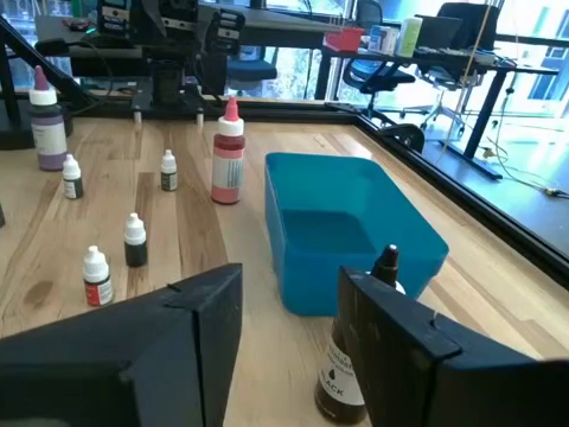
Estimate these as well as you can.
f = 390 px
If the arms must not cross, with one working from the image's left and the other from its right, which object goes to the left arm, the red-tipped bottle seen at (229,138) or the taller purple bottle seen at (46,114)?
the taller purple bottle

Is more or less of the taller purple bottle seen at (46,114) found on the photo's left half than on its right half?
more

